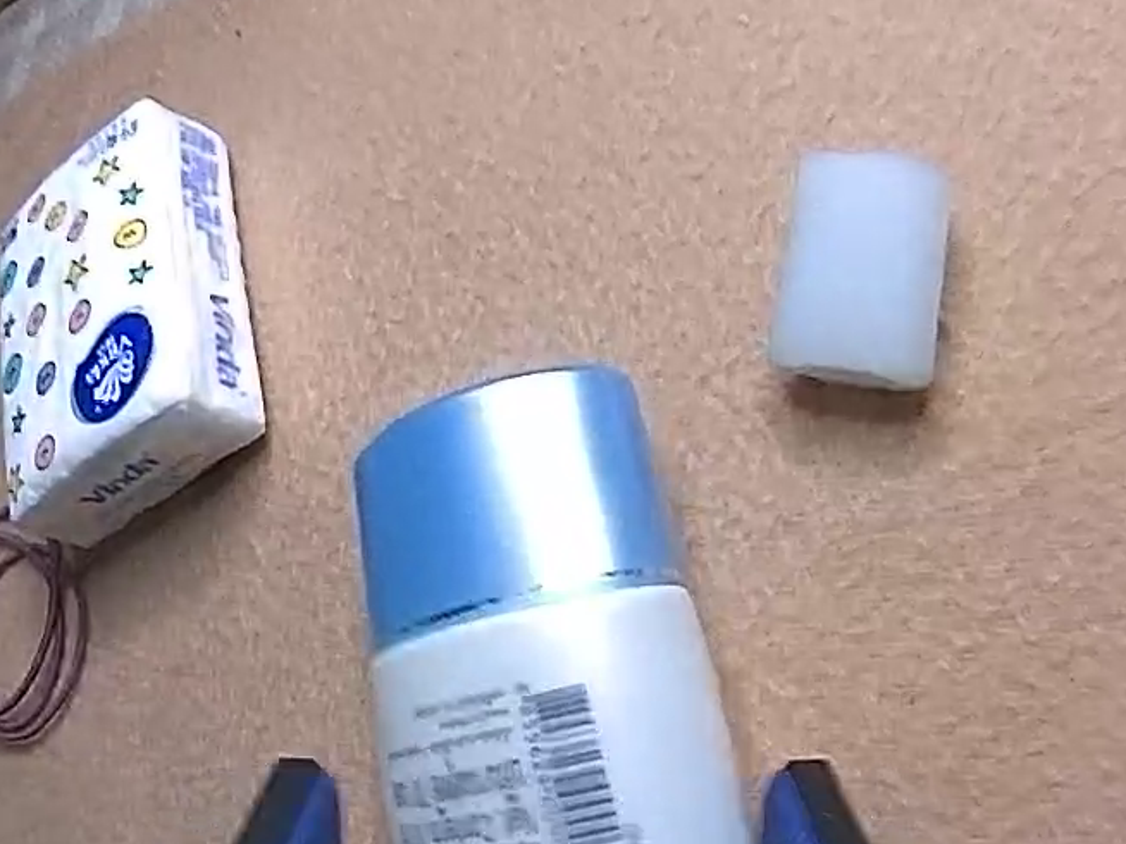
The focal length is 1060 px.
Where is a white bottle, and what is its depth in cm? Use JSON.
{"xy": [555, 743], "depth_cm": 11.5}
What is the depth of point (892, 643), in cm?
12.8
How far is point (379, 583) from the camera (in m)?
0.133
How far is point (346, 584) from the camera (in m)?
0.175
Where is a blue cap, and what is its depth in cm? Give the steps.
Location: (507, 493)
Opposite edges: (358, 533), (653, 465)
Size in the image = √((653 - 358)² + (533 - 465)²) = 303 px
Real size ≈ 3.9 cm
Distance from the camera = focal length × real size / size in the image = 1060 × 3.9 / 303 = 13.6 cm
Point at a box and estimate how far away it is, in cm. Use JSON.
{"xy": [124, 322], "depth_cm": 17.7}
